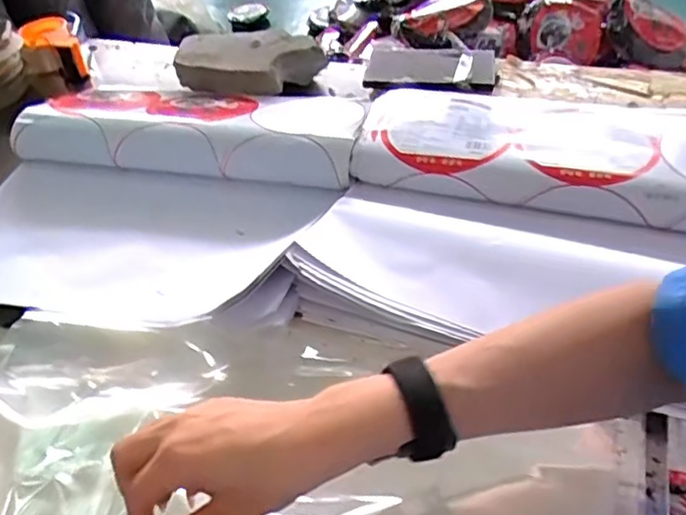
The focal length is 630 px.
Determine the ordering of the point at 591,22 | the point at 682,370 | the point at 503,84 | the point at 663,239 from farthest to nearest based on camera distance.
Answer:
the point at 591,22 → the point at 503,84 → the point at 663,239 → the point at 682,370

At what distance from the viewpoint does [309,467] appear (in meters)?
0.358

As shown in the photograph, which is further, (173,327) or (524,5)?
(524,5)

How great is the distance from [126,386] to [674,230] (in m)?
0.573

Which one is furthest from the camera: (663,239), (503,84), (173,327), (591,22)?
(591,22)

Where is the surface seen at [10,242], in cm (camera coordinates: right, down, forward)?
(-38.8, -1.7, 74.0)

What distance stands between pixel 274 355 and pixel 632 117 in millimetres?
527

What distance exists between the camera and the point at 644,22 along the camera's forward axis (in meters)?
1.144

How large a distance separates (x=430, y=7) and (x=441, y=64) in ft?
1.342

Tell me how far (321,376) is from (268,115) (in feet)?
1.298

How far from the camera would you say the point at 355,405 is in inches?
14.59

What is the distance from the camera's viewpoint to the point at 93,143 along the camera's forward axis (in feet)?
2.696

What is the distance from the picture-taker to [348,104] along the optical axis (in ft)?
2.816

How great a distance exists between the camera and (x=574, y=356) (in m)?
0.388

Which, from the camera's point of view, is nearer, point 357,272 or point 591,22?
point 357,272

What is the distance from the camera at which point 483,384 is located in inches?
14.96

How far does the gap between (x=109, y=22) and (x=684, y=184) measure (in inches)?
60.42

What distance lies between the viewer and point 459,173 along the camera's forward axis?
2.373 feet

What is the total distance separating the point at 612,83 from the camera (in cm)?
81.6

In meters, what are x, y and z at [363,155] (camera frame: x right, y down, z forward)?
(0.024, -0.122, 0.752)

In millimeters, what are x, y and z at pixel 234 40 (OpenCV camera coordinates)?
(-169, -337, 983)

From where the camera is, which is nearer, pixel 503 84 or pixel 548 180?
pixel 548 180

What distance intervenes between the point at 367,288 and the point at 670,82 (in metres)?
0.500
